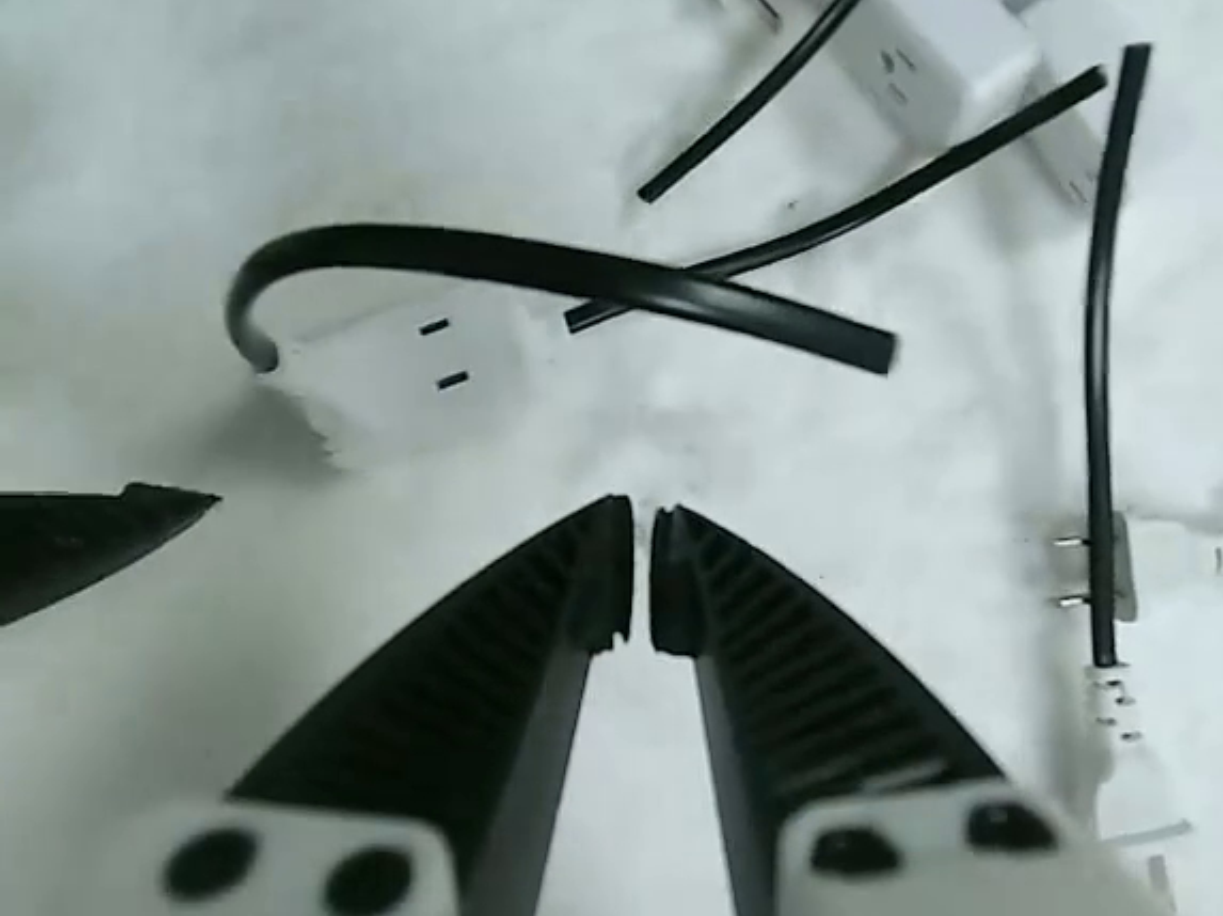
Operator: Can you tell whether the plug at (410, 376) is broader than 7 cm?
Robot: Nope.
Operator: How long is the plug at (410, 376) in reality?
Robot: Looks like 5.1 cm.
